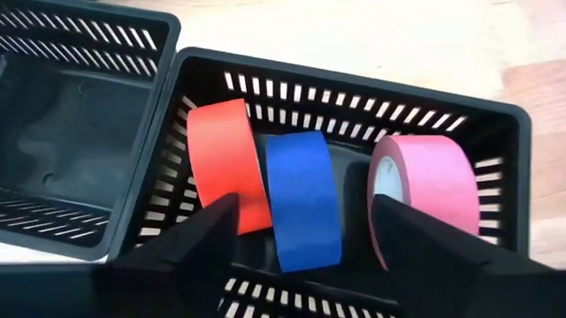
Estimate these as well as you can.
A crop window starts centred on the image; to move it farther from the basket at (87, 51), should it slide left or right?
right
Which way does the basket at (87, 51) travel if it's shoved outward, away from the photo's middle, left or right?
left
